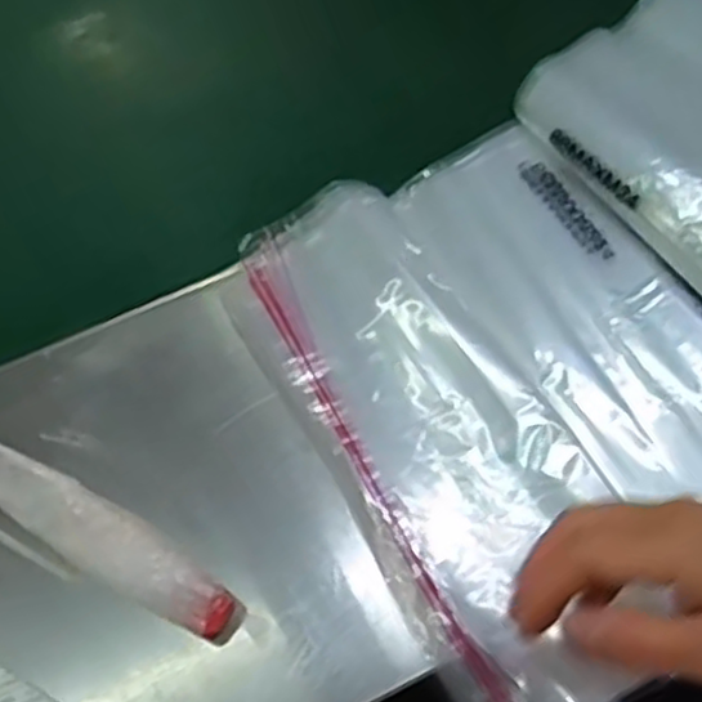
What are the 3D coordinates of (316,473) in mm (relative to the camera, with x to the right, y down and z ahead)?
(-16, 59, 433)

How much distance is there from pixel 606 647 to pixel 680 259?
236mm

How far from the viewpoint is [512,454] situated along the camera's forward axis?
428mm

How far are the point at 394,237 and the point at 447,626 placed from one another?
0.204m

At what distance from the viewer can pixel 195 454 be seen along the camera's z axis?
1.472 feet

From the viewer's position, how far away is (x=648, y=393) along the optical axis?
1.442ft

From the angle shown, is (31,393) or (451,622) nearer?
(451,622)

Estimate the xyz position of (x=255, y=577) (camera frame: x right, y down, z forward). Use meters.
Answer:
(-0.045, 0.107, 0.419)

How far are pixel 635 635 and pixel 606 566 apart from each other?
2.6 centimetres

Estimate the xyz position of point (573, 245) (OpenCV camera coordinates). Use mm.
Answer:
(120, -56, 484)

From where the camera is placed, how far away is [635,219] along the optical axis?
0.467 metres

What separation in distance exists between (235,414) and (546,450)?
15.4 centimetres

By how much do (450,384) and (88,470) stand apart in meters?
0.181

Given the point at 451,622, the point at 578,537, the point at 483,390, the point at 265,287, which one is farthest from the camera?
the point at 265,287

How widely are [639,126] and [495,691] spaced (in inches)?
11.76

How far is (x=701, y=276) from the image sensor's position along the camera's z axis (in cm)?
45.0

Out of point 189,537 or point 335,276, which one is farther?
point 335,276

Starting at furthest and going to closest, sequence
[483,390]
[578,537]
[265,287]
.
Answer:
[265,287]
[483,390]
[578,537]

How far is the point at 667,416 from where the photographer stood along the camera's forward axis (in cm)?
43.4

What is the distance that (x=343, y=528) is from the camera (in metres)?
0.421

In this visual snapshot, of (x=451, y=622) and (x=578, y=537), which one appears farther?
(x=451, y=622)

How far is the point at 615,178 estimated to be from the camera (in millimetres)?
471

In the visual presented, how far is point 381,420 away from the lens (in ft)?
1.459
